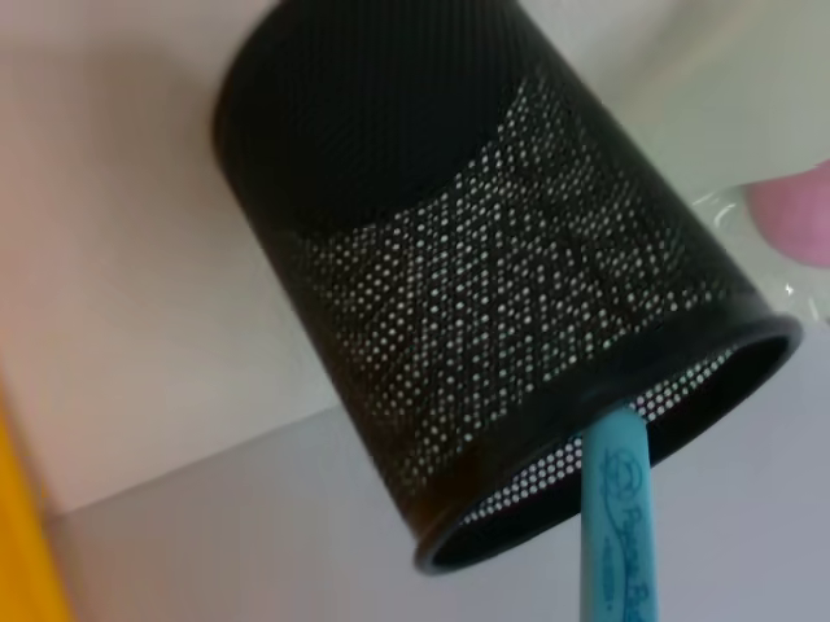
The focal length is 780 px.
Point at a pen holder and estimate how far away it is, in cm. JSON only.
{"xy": [506, 312], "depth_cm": 12.5}
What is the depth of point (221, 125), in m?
0.171
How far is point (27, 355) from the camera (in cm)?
20.7
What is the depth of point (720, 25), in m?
0.235
